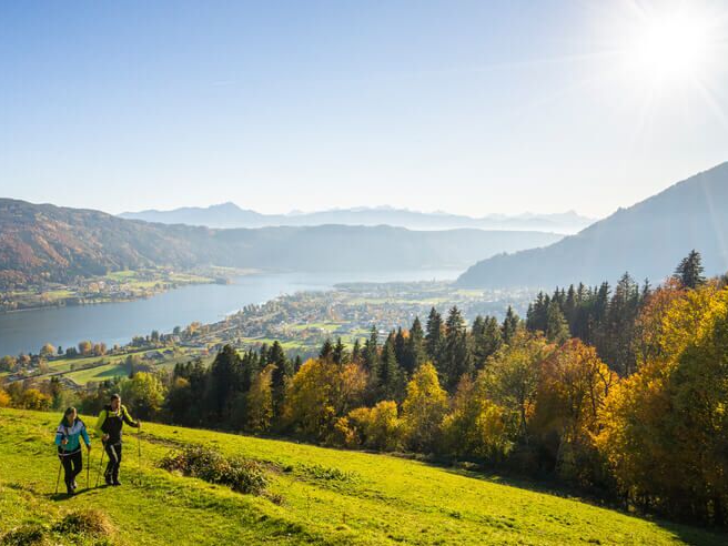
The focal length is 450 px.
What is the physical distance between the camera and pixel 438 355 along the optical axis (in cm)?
7030

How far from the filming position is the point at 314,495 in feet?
55.4

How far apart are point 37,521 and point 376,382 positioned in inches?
2017

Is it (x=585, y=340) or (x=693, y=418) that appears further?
(x=585, y=340)

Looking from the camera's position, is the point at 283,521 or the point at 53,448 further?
the point at 53,448

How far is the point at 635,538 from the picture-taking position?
63.1 feet

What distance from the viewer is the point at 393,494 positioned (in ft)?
63.7

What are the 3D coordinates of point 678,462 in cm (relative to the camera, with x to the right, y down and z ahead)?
(1621, 1003, 2652)

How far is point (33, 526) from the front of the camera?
359 inches

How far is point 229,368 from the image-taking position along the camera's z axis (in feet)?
204

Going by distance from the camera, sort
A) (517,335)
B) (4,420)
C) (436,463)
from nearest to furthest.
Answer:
(4,420) < (436,463) < (517,335)

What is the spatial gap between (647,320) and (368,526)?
45.0 m

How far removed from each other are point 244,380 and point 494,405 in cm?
3524

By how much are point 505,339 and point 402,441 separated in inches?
1250

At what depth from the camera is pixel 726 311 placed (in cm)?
2893

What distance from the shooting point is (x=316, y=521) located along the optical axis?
13307mm

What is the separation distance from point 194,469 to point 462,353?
175 ft

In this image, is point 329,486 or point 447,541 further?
point 329,486

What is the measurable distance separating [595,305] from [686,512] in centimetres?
5975

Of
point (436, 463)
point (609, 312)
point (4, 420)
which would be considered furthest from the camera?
point (609, 312)

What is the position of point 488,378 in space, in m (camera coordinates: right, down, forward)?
(10.84, 9.69, 42.91)

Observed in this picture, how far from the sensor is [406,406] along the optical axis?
159 feet

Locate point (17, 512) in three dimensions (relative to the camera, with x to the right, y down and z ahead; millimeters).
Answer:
(-8562, 5924, 9857)
